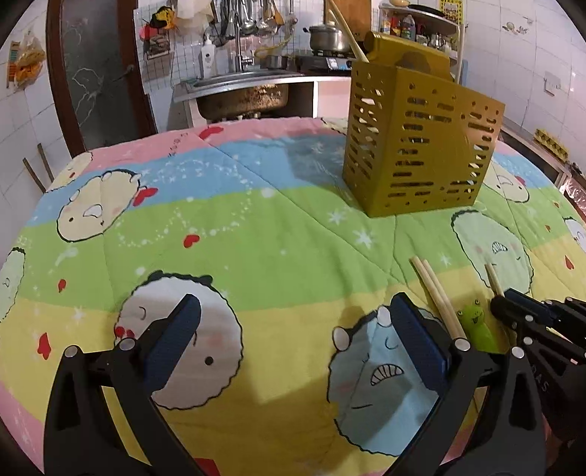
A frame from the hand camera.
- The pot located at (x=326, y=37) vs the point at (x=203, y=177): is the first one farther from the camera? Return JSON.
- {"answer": true}
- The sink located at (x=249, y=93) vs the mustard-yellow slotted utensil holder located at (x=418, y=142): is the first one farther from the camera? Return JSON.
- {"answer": true}
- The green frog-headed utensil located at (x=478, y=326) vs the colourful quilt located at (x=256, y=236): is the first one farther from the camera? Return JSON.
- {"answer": false}
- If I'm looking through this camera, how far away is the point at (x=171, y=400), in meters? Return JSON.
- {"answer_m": 0.094}
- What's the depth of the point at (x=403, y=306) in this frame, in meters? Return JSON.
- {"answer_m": 0.095}
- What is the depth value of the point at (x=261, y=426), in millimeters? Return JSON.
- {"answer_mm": 90}
